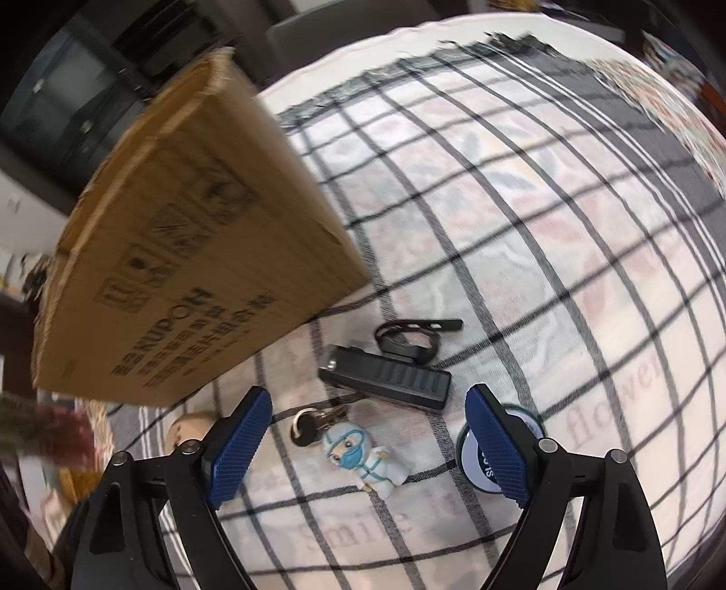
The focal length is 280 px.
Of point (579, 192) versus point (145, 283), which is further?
point (579, 192)

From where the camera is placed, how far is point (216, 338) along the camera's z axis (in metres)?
0.152

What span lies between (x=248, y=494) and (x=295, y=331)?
135 mm

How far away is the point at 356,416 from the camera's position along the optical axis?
0.163m

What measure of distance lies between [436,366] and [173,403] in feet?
0.761

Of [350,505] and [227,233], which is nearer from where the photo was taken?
[227,233]

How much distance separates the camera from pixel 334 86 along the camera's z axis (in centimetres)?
29.3

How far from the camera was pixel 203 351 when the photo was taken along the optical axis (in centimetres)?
15.6

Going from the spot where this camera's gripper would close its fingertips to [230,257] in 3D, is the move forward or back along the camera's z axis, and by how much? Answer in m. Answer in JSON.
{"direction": "back", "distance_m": 0.025}

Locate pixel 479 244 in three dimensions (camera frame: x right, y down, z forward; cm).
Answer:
(7.4, -4.5, 17.0)

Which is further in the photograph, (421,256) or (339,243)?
(421,256)

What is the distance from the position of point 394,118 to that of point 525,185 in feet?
0.491

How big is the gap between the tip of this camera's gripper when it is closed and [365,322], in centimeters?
5.8

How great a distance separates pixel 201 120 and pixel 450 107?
259 mm

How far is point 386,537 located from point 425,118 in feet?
1.128

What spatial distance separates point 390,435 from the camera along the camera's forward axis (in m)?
0.154

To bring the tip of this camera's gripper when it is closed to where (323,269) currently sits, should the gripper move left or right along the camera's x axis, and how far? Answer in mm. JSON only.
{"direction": "left", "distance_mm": 24}

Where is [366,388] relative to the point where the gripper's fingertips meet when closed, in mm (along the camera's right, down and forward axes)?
(-2, 2, 11)

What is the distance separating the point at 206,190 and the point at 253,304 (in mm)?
77

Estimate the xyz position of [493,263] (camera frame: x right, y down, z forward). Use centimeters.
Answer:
(8.0, -3.1, 16.3)

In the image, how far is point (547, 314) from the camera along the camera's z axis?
14.4 centimetres

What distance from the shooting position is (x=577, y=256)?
145 millimetres

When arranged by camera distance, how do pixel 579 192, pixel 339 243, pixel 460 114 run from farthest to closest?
pixel 460 114 → pixel 579 192 → pixel 339 243

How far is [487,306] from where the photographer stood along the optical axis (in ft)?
0.518

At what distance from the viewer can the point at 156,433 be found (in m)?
0.215

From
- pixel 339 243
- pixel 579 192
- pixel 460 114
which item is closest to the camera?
pixel 339 243

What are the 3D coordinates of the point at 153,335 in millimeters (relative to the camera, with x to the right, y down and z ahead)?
(-114, 12, 116)
